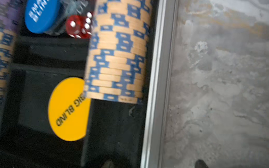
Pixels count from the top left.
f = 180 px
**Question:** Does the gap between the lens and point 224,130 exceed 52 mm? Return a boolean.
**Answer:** True

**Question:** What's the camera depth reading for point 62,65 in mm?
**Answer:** 178 mm

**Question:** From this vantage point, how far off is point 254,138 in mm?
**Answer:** 102 mm

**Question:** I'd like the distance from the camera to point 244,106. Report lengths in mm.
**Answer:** 106 mm

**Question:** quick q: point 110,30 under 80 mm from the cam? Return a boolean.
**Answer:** False

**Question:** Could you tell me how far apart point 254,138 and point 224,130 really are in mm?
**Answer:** 17 mm

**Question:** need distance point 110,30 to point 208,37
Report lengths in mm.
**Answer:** 70 mm

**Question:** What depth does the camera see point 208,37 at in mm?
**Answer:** 120 mm

